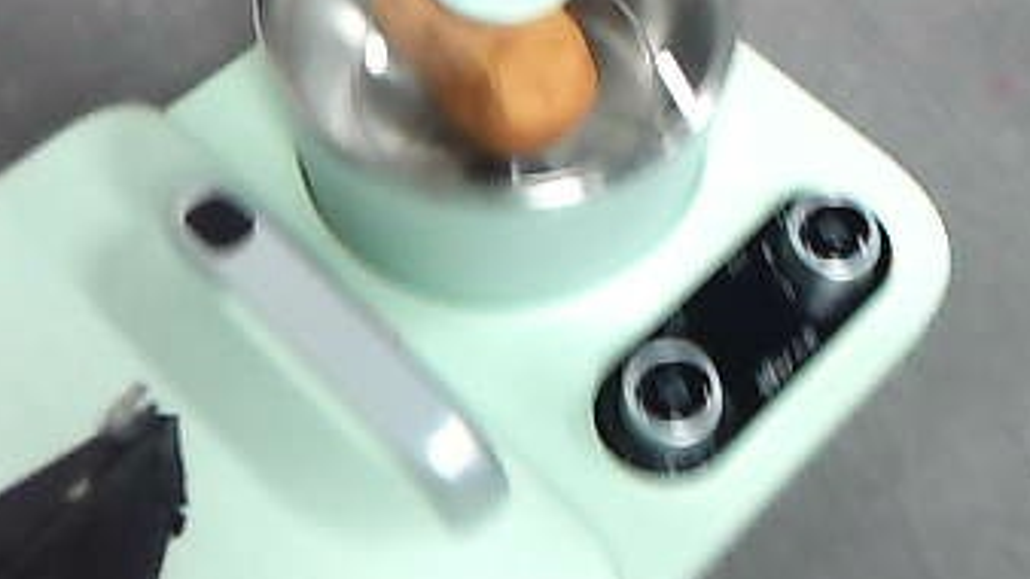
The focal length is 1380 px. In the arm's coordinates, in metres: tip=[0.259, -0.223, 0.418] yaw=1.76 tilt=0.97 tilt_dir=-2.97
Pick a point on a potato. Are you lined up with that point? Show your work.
Potato: at (479, 53)
Going straight down, the gripper lands: below the picture
Offset right in the picture: about -0.046 m
Offset up in the picture: about 0.225 m
Picture right, in the arm's axes = (cos(yaw), sin(yaw)) = (cos(1.76), sin(1.76)) = (-0.188, 0.982)
Picture up, in the arm's axes = (-sin(yaw), cos(yaw)) = (-0.982, -0.188)
Move = offset right * picture right + offset up * picture up = -0.046 * (-0.188, 0.982) + 0.225 * (-0.982, -0.188) = (-0.212, -0.087) m
New position = tip + move = (0.259, -0.223) + (-0.212, -0.087) = (0.047, -0.310) m
Distance to move = sqrt((-0.212)^2 + (-0.087)^2) = 0.229 m
Lined up (within 0.02 m)? 0.229 >= 0.02, so no
